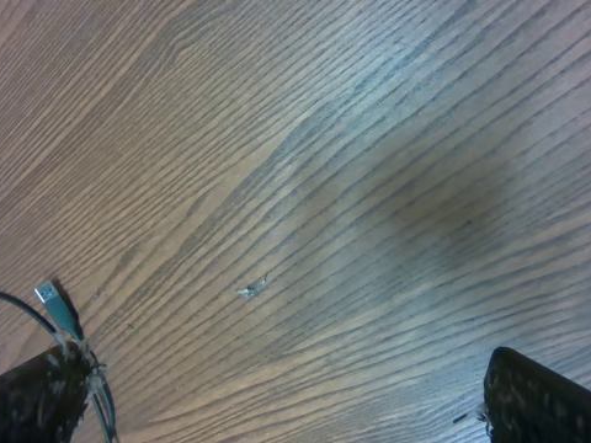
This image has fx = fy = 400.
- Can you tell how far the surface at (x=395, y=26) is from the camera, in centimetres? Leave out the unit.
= 21.7
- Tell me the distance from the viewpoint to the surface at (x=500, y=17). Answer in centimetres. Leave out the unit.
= 20.3
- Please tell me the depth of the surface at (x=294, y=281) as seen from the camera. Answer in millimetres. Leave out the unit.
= 261
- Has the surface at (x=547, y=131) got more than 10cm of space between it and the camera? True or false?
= True
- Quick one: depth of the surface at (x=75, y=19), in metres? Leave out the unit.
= 0.270
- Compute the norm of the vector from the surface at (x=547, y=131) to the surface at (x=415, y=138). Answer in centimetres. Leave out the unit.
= 6.6
